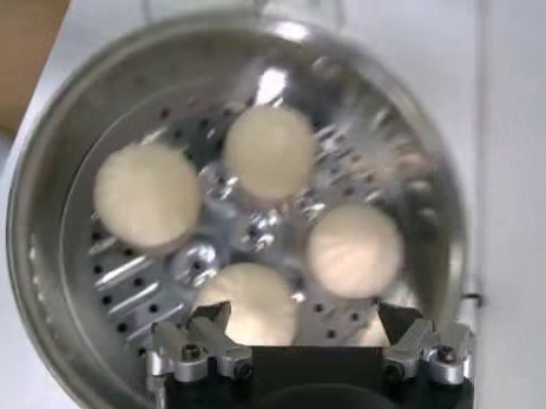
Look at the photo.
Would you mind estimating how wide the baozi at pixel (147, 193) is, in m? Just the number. 0.075
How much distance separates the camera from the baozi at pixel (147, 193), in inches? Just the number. 10.8
